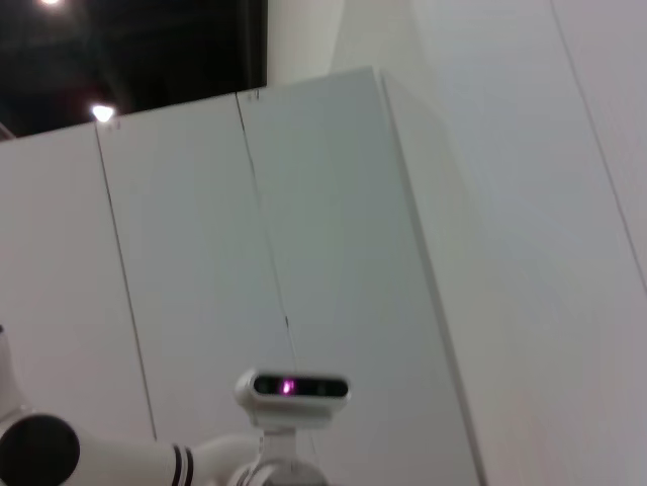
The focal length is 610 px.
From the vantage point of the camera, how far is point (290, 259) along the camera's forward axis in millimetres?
1251

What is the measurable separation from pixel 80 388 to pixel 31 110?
317.5 centimetres

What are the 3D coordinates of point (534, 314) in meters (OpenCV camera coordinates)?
(0.296, 0.101, 0.896)

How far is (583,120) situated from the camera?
0.686 meters

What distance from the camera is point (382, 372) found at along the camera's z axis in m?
1.236

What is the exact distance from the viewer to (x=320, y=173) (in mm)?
1281

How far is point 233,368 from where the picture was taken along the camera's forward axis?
3.975 feet

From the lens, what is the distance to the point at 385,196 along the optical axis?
1285 mm

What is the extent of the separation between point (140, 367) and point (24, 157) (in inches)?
18.61

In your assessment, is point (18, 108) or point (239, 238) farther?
point (18, 108)

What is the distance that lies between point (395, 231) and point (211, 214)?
1.251ft

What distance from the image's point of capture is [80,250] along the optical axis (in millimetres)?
1213

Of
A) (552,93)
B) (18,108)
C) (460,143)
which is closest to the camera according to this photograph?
(552,93)

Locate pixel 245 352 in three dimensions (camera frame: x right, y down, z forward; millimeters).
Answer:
(-170, 215, 1218)

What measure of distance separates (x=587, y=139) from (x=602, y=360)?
274mm

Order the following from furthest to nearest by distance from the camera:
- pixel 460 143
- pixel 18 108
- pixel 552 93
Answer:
pixel 18 108, pixel 460 143, pixel 552 93

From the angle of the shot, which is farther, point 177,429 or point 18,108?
point 18,108

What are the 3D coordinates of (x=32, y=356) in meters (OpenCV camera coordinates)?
(-0.568, 0.214, 1.181)

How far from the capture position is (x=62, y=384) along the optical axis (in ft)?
3.865

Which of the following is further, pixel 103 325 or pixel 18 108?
pixel 18 108

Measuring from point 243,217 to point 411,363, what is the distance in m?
0.456

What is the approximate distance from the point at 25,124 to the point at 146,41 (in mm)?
983

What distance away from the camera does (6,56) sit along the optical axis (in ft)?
10.960
